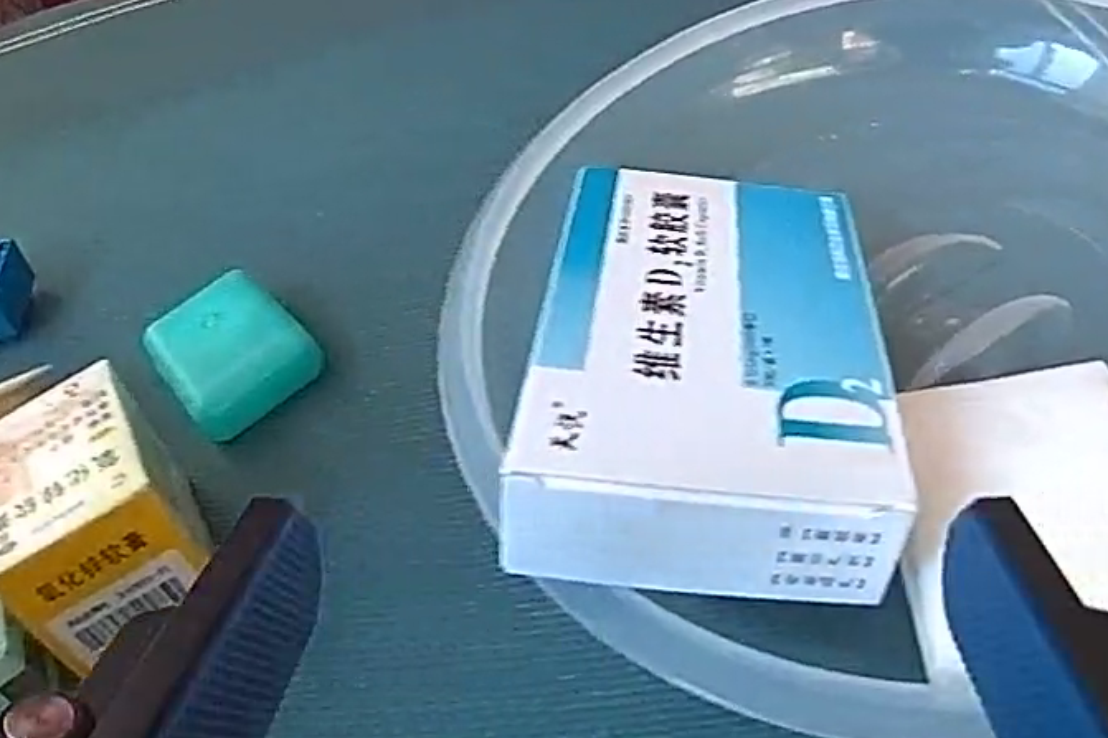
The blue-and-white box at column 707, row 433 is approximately 0.064 m in width.
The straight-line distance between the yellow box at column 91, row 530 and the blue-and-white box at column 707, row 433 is 0.124 m.
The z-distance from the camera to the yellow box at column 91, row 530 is 0.178 m.
